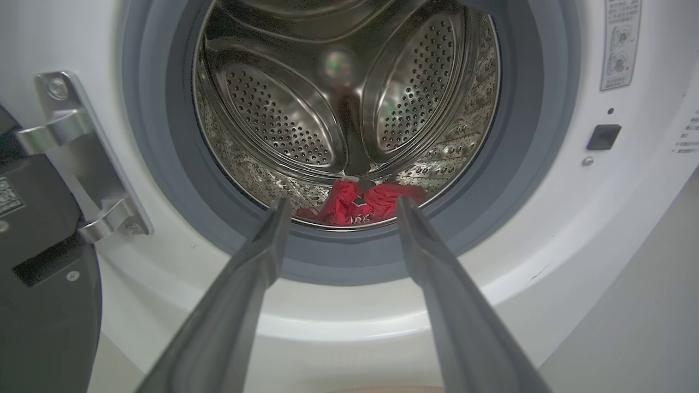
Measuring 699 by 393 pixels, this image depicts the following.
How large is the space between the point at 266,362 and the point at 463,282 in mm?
384

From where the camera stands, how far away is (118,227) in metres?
0.237

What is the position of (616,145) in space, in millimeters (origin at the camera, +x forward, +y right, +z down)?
(221, 231, -38)

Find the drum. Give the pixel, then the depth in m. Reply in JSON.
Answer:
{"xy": [273, 125], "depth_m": 0.609}

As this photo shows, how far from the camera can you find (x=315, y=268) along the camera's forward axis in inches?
11.42

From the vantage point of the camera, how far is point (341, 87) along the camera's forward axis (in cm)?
55.8

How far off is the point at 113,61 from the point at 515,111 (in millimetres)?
310

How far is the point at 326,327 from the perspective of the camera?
1.097 ft

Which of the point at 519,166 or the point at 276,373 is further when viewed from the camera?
the point at 276,373

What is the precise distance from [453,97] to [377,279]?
447 mm

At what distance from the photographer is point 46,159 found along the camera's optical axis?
174mm

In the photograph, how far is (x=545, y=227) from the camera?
0.893 ft

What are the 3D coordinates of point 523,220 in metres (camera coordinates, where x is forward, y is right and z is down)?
(0.267, 0.177, 0.031)

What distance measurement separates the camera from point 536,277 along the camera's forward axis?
28.6 centimetres

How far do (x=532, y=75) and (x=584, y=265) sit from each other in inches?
8.55

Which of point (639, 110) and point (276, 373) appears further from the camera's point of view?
point (276, 373)

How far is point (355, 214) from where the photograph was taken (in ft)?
1.302

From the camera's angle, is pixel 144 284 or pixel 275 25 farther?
pixel 275 25
